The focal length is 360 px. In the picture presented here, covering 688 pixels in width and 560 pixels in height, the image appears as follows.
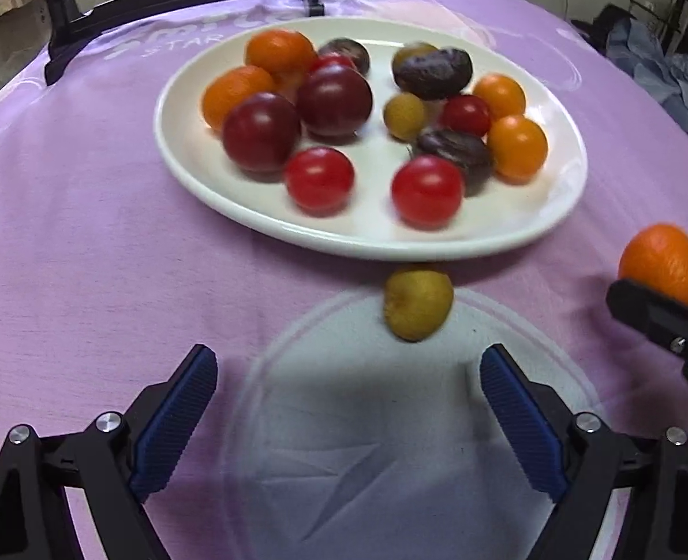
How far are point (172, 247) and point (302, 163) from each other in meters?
0.074

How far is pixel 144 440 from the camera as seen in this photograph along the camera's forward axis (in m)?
0.068

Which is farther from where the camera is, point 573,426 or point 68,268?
point 68,268

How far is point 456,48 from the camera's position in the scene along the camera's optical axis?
170 mm

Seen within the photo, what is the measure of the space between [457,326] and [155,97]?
0.266m

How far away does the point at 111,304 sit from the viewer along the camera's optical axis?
13.8 centimetres

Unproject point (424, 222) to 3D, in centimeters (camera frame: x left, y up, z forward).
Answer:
(-3.4, 2.4, 14.7)

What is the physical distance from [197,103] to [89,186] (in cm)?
8.7

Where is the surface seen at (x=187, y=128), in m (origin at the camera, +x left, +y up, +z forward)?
(0.088, 0.084, 0.172)

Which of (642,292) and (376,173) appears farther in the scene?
(376,173)

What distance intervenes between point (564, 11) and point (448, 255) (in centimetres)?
139.9

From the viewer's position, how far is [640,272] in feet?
0.336

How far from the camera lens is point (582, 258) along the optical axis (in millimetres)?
164

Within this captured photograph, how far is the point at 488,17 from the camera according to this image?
34.8cm

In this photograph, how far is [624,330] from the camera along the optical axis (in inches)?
5.50

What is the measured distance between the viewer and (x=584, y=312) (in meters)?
0.146

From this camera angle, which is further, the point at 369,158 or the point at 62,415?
the point at 369,158

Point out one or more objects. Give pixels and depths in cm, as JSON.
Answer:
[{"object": "small yellow-green fruit", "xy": [418, 303], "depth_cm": 12.4}]
